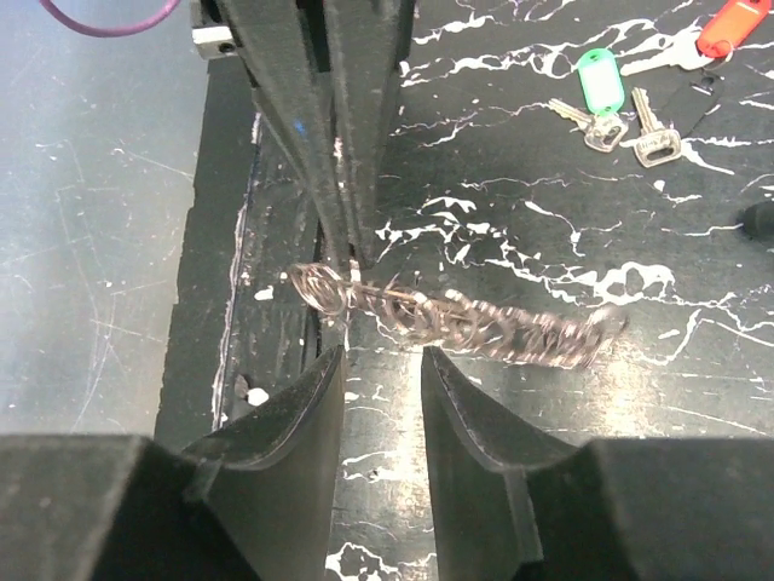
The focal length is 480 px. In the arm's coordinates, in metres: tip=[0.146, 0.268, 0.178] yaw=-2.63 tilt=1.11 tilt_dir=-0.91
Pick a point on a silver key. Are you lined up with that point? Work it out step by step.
Silver key: pixel (659, 145)
Going straight down, the gripper lands at: (458, 383)
Error right in the image ≈ 0.131 m
Error up in the image ≈ 0.141 m
Image right, in the arm's axes = (cos(yaw), sin(yaw)) = (cos(-2.63), sin(-2.63)) = (-0.872, -0.490)
Image up, in the arm's axes = (-sin(yaw), cos(yaw)) = (0.490, -0.872)
Move = error right * image right + error up * image up = 0.131 * (-0.872, -0.490) + 0.141 * (0.490, -0.872) = (-0.045, -0.187) m
New position = tip + move = (0.146, 0.268) + (-0.045, -0.187) = (0.101, 0.081) m
Distance to move = sqrt((-0.045)^2 + (-0.187)^2) = 0.192 m
Lined up (within 0.02 m)? 0.192 >= 0.02, so no
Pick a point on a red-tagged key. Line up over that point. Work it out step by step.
Red-tagged key: pixel (729, 35)
Going straight down, the gripper lands at: (458, 383)
Error right in the image ≈ 0.175 m
Error up in the image ≈ 0.205 m
Image right, in the arm's axes = (cos(yaw), sin(yaw)) = (cos(-2.63), sin(-2.63)) = (-0.872, -0.490)
Image up, in the arm's axes = (-sin(yaw), cos(yaw)) = (0.490, -0.872)
Move = error right * image right + error up * image up = 0.175 * (-0.872, -0.490) + 0.205 * (0.490, -0.872) = (-0.052, -0.265) m
New position = tip + move = (0.146, 0.268) + (-0.052, -0.265) = (0.094, 0.003) m
Distance to move = sqrt((-0.052)^2 + (-0.265)^2) = 0.270 m
Lined up before moving (within 0.02 m)? 0.270 >= 0.02, so no
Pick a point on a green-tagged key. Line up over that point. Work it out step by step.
Green-tagged key: pixel (598, 69)
Going straight down, the gripper lands at: (458, 383)
Error right in the image ≈ 0.101 m
Error up in the image ≈ 0.200 m
Image right, in the arm's axes = (cos(yaw), sin(yaw)) = (cos(-2.63), sin(-2.63)) = (-0.872, -0.490)
Image up, in the arm's axes = (-sin(yaw), cos(yaw)) = (0.490, -0.872)
Move = error right * image right + error up * image up = 0.101 * (-0.872, -0.490) + 0.200 * (0.490, -0.872) = (0.010, -0.224) m
New position = tip + move = (0.146, 0.268) + (0.010, -0.224) = (0.156, 0.044) m
Distance to move = sqrt(0.010^2 + (-0.224)^2) = 0.224 m
Lined up before moving (within 0.02 m)? 0.224 >= 0.02, so no
